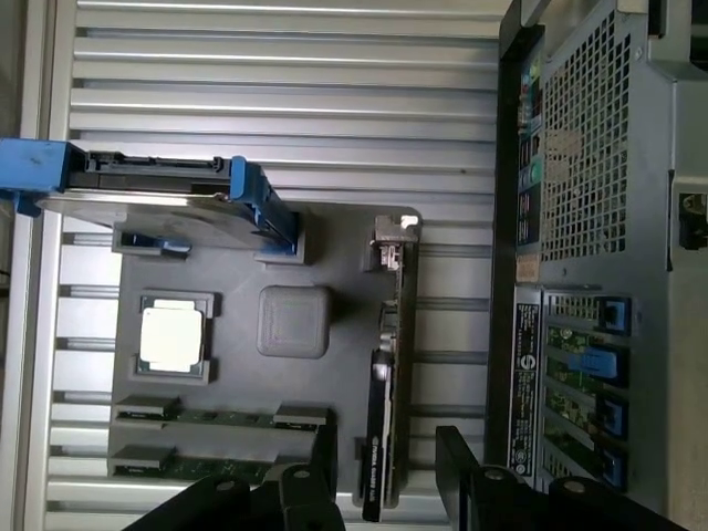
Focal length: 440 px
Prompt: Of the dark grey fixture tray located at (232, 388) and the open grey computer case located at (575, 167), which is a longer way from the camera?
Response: the dark grey fixture tray

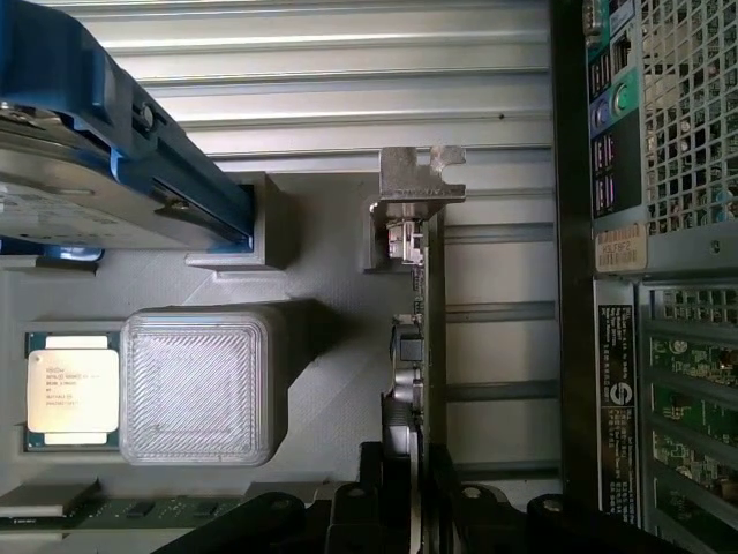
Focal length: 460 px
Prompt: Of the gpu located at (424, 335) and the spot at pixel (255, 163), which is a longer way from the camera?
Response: the spot at pixel (255, 163)

